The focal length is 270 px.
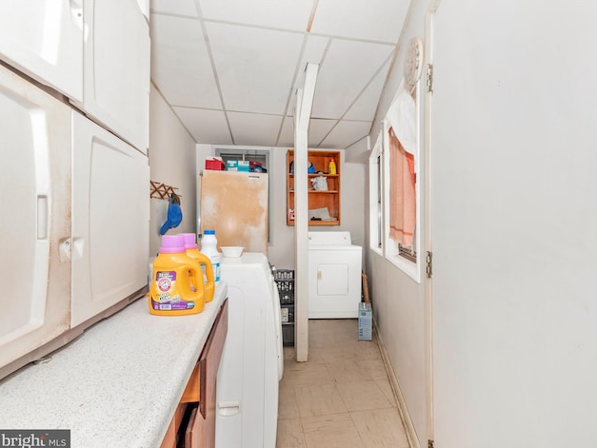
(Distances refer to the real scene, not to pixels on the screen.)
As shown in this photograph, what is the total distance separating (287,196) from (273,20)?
2409 mm

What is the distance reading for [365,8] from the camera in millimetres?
1680

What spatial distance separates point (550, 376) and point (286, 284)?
229 centimetres

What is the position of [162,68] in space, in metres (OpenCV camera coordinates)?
(-1.06, -1.21, 2.09)

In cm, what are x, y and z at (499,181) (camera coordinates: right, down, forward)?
(60, -13, 79)

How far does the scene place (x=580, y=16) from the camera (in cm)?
54

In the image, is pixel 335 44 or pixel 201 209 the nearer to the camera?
pixel 335 44

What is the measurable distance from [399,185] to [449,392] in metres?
1.36

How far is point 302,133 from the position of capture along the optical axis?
2463 millimetres

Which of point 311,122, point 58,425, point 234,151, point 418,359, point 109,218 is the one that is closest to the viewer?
point 58,425

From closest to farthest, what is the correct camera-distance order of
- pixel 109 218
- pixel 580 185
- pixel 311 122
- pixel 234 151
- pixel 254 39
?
pixel 580 185 → pixel 109 218 → pixel 254 39 → pixel 311 122 → pixel 234 151

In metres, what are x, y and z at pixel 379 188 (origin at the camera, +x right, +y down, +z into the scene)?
(1.06, -0.46, 3.47)

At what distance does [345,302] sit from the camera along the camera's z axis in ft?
11.1

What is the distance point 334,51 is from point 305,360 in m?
2.60

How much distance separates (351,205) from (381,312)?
1.86m

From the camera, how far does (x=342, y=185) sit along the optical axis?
4.08 metres

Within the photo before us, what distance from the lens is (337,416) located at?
1753 mm

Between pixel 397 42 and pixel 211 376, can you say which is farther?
pixel 397 42

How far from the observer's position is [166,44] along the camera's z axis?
188 cm

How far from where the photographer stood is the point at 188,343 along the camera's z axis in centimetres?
64

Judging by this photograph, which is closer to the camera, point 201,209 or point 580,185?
point 580,185

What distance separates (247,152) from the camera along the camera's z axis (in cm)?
392

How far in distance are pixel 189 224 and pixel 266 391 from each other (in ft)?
7.91
